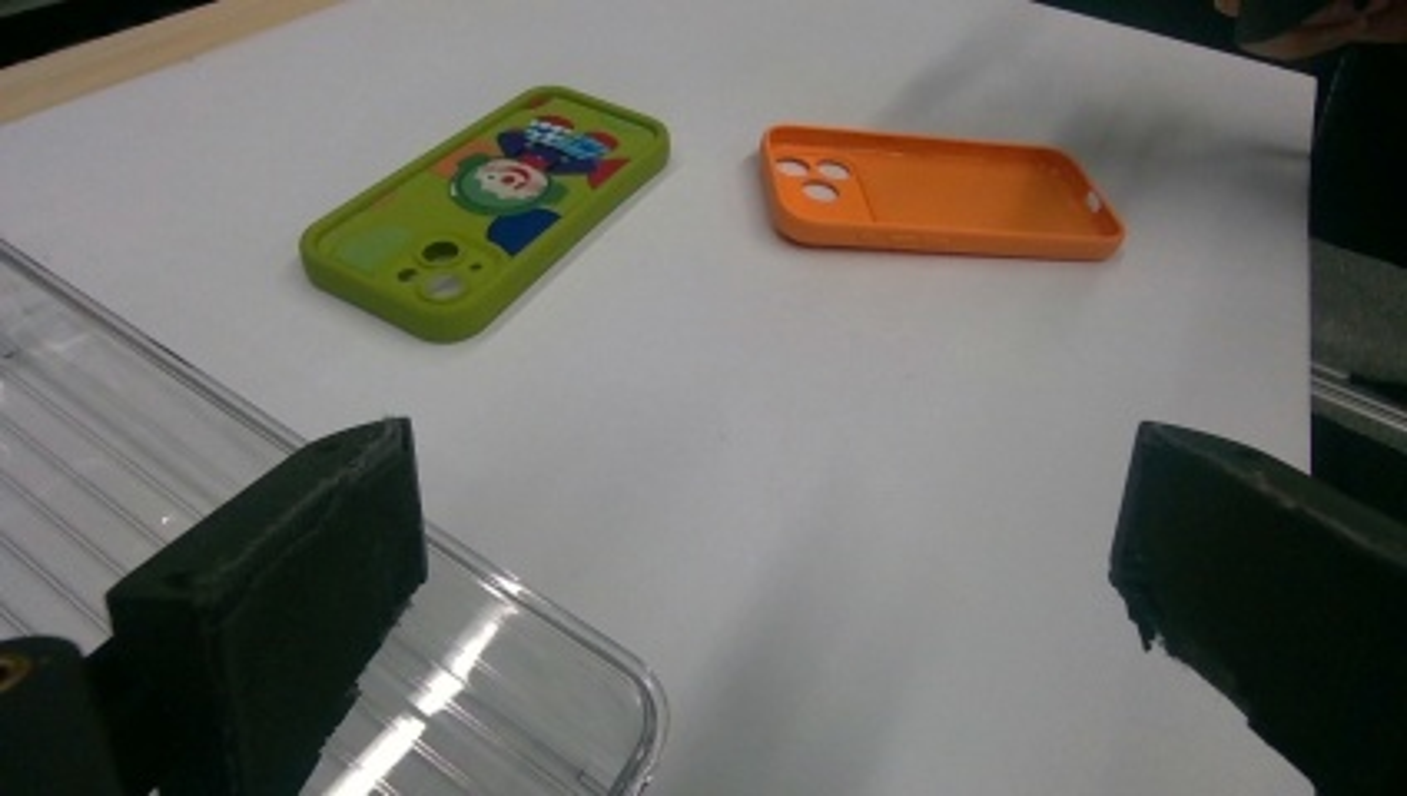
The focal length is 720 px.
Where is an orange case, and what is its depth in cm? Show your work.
Pixel: (867, 190)
Endpoints: (765, 182), (1109, 208)
Size in the image = sqrt((1109 - 765)^2 + (208 - 182)^2) = 345 px
Real size ≈ 15.7 cm
Depth = focal length * real size / size in the image = 720 * 15.7 / 345 = 32.8 cm
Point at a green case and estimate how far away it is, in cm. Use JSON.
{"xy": [433, 250], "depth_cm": 25.5}
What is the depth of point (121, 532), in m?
0.186
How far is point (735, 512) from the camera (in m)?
0.210
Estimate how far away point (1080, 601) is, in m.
0.202
